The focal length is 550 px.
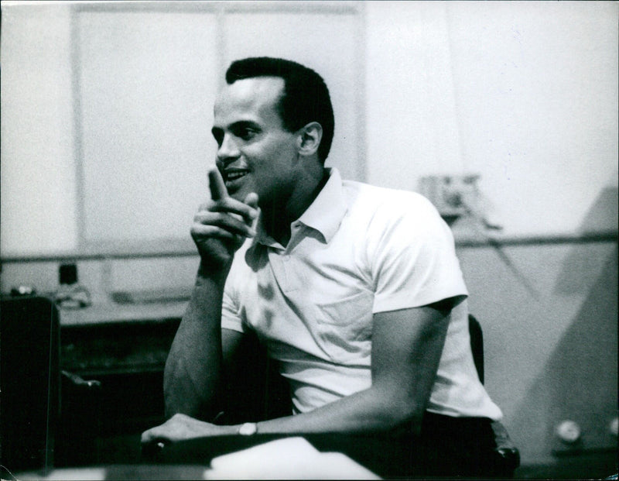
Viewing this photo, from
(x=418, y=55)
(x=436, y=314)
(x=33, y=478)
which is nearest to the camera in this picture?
(x=436, y=314)

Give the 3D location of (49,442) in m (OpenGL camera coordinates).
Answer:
(-0.57, -0.44, -1.21)

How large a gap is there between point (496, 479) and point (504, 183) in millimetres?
937

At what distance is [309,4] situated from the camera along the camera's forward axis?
1388 millimetres

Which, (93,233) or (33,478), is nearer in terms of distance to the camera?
(33,478)

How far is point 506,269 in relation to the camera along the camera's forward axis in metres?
1.59

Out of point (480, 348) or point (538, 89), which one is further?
point (538, 89)

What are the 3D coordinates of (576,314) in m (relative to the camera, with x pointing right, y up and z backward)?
(0.79, -0.22, -1.65)

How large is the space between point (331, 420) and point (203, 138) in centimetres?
86

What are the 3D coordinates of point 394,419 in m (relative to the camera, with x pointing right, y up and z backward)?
(0.13, -0.28, -0.88)

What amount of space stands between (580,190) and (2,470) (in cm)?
161

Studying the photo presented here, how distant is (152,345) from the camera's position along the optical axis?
1429 millimetres

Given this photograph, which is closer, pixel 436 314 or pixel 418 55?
pixel 436 314

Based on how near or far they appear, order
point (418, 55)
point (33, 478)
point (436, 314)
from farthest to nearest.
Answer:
point (418, 55) → point (33, 478) → point (436, 314)

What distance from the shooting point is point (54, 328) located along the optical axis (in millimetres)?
1215

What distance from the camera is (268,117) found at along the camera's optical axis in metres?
1.03

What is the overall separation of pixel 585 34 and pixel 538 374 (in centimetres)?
97

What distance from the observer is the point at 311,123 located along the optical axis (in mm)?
1096

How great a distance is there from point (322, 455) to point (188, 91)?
104 cm

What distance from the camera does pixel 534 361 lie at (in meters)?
1.61

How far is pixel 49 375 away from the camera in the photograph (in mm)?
1215

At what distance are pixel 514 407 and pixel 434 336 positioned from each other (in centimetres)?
86

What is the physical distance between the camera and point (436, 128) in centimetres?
144
